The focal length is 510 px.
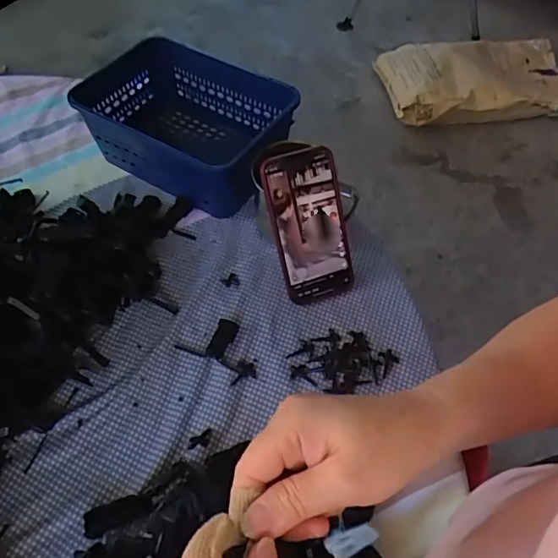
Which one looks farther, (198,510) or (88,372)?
(88,372)

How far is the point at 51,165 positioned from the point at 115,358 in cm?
32.8

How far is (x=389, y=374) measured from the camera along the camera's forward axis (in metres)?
0.525

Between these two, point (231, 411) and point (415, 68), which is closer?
point (231, 411)

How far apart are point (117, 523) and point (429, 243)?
1.447 m

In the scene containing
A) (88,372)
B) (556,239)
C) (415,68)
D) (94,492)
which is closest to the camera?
(94,492)

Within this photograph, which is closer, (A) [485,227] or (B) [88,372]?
(B) [88,372]

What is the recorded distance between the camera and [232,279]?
23.25 inches

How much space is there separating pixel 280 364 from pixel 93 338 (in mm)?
204

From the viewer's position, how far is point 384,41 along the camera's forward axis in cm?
244.3

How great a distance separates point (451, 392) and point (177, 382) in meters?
0.317

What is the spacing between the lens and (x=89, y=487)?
1.515ft

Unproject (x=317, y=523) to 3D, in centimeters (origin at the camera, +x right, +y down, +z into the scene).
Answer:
(1.8, 11.6, 24.2)

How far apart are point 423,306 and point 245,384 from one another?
3.692ft

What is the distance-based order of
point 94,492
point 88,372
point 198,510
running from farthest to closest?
point 88,372 > point 94,492 > point 198,510

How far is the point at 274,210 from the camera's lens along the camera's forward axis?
0.535 m

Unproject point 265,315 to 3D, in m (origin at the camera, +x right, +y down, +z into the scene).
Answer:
(-0.015, 0.041, 0.566)

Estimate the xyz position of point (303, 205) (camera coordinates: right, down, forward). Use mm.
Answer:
(26, -77, 537)

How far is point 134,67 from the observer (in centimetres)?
72.4

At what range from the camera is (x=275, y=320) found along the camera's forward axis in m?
0.563

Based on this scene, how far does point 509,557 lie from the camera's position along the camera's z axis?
0.260m

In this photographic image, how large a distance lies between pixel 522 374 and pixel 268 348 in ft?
0.950

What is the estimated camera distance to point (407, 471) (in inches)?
9.44
